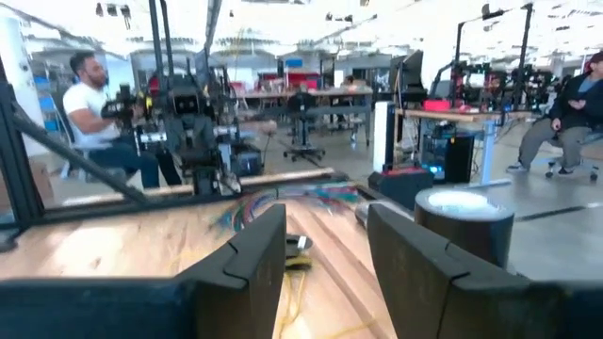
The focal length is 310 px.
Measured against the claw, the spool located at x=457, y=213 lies right.
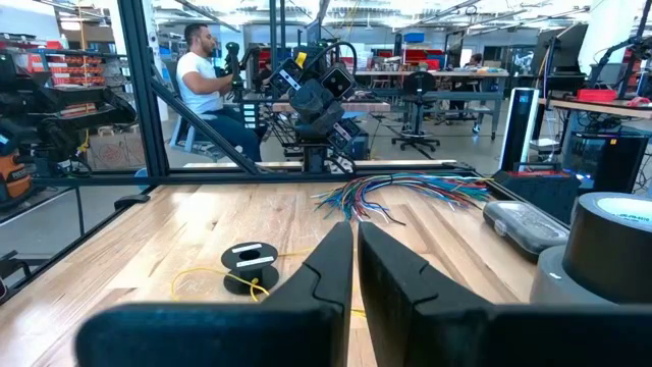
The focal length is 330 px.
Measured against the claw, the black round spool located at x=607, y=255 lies right.
